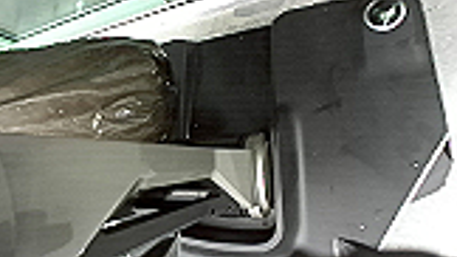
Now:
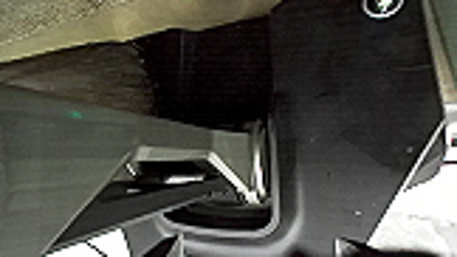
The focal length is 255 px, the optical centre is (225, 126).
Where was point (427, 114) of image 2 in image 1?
[432, 126]
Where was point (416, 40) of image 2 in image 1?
[419, 51]
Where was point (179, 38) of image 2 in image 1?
[182, 49]
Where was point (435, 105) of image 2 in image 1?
[441, 118]
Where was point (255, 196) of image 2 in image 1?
[258, 210]
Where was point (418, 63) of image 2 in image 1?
[423, 75]
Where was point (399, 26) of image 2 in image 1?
[402, 37]
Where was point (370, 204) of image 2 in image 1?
[375, 218]
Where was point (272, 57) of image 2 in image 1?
[274, 69]
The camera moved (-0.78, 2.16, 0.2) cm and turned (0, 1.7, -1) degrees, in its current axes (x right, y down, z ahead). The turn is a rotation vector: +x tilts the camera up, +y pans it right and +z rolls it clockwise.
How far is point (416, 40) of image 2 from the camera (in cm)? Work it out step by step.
In image 1: (419, 51)
Lens distortion: small
Without the rotation = (419, 51) rotated by (0, -1.7, 1) degrees = (409, 56)
Disparity in y = 56 - 40 = 16 px
Pixels from centre = 56 - 126 = -70 px
Depth = (focal length × move down - pixels from centre × move ahead) / disparity = (255 × 2.16 - (-70) × 0.2) / 16 = (550.8 - (-14)) / 16 = 564.8 / 16 = 35.3 cm
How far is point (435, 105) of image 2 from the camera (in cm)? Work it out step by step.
In image 1: (441, 118)
Lens distortion: small
Without the rotation = (441, 118) rotated by (0, -1.7, 1) degrees = (428, 122)
Disparity in y = 122 - 105 = 17 px
Pixels from centre = 122 - 126 = -4 px
Depth = (focal length × move down - pixels from centre × move ahead) / disparity = (255 × 2.16 - (-4) × 0.2) / 17 = (550.8 - (-0.8)) / 17 = 551.6 / 17 = 32.4 cm
